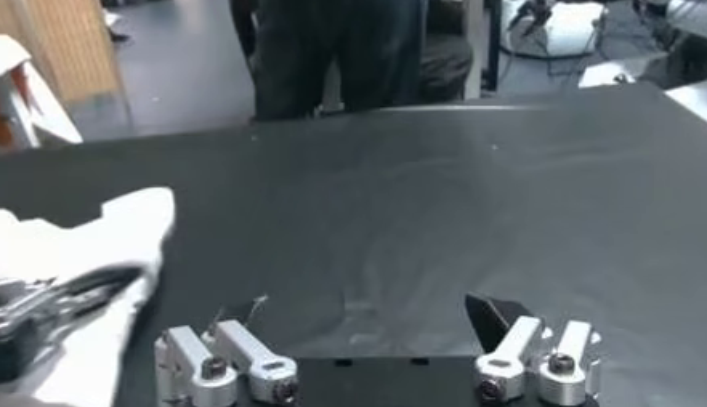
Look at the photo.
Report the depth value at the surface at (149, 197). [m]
0.488 m.
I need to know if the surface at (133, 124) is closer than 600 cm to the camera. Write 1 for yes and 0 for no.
1
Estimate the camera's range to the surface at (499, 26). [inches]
The camera is 95.1 in from the surface at (499, 26).
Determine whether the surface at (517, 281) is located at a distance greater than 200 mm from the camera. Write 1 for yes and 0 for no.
1
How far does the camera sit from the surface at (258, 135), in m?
I'd say 0.657 m.
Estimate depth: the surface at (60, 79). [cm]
That's 246.4 cm.
